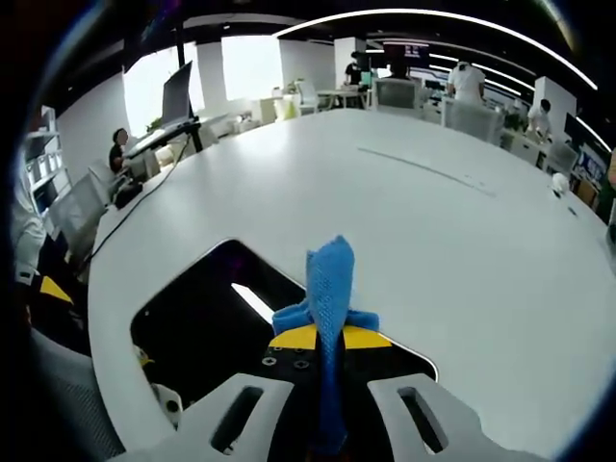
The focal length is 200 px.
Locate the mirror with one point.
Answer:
[208,322]

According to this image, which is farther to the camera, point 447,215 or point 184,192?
point 184,192

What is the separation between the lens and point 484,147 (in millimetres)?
504

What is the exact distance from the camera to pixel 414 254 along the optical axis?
0.594 ft

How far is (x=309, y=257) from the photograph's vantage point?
13.6 cm

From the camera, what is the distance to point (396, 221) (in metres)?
0.219

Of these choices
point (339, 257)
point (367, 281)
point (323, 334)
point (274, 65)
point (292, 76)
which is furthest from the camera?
point (292, 76)

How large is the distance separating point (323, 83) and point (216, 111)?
3.078 m

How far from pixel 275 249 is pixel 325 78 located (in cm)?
625.7

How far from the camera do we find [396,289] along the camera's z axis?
0.155 meters

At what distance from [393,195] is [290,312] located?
20.7 cm

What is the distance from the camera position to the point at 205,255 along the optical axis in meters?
0.192

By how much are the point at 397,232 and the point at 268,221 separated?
146 mm

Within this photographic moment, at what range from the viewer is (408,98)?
1.518 m

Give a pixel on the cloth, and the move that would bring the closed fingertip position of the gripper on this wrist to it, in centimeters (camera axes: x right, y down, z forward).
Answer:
(329, 288), offset (-0.5, -2.6, -1.4)

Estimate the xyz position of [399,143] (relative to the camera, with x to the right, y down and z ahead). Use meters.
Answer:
(0.200, -0.229, 0.440)

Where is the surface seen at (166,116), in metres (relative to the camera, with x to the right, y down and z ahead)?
(-0.685, -0.533, 0.597)

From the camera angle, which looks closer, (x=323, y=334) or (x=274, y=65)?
(x=323, y=334)

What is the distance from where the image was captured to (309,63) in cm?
405.9
